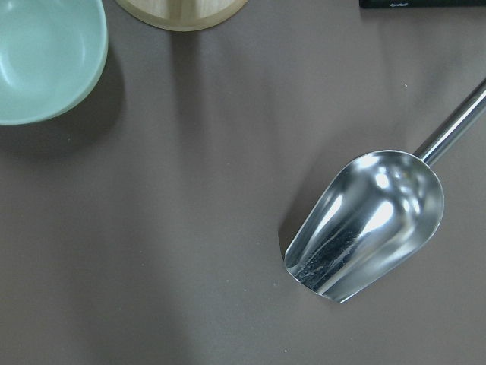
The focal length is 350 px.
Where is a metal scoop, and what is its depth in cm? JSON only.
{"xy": [378, 212], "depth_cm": 31.3}
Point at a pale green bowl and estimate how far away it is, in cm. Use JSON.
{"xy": [53, 39], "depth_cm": 29.5}
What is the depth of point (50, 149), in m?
0.304
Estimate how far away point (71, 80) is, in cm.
29.4
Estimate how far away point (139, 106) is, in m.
0.310
